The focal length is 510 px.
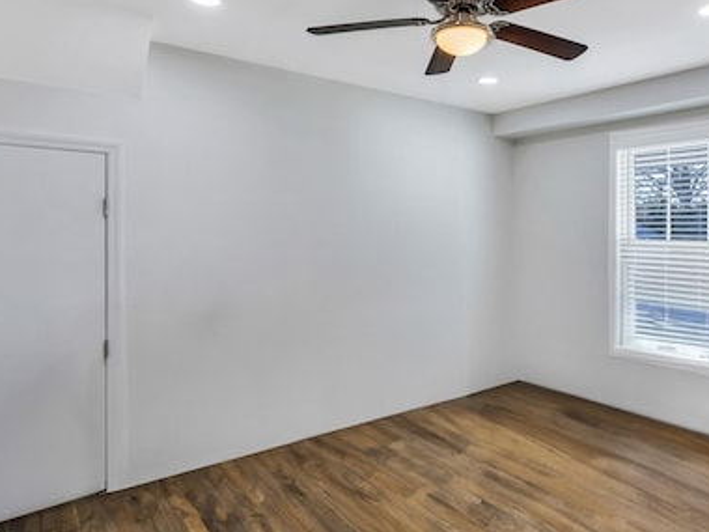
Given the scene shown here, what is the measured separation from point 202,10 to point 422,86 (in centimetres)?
165

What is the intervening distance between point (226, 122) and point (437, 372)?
8.26ft

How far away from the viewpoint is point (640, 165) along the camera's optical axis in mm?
3625

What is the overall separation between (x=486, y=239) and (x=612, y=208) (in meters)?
1.14

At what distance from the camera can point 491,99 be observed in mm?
3918

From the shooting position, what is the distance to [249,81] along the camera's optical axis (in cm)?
331

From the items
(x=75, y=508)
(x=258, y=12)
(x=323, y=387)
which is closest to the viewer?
(x=258, y=12)

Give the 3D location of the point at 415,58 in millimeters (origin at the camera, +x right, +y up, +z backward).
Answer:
(387, 1278, -3031)

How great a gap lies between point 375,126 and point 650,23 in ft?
6.56

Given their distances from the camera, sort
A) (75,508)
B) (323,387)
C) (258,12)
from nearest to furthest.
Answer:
1. (258,12)
2. (75,508)
3. (323,387)

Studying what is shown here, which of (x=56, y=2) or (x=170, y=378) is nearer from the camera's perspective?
(x=56, y=2)

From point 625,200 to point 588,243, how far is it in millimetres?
466

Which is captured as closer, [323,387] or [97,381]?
[97,381]

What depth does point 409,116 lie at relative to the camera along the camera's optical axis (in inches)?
156

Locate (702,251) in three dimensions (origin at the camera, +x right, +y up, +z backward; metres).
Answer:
(2.46, 0.10, -3.25)

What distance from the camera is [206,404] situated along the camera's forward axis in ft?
10.9

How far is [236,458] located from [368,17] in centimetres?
273

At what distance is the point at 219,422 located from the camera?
3381 millimetres

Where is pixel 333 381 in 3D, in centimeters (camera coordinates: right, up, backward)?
(-12, -81, -377)

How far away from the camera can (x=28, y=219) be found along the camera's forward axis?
112 inches

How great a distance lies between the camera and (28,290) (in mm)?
2859

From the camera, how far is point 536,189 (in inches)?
174
